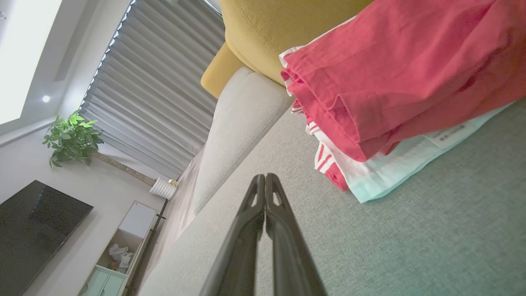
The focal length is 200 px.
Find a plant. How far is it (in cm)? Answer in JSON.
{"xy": [72, 140], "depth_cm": 279.4}
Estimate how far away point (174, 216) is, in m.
2.576
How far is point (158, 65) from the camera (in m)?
3.334
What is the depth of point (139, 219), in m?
2.608
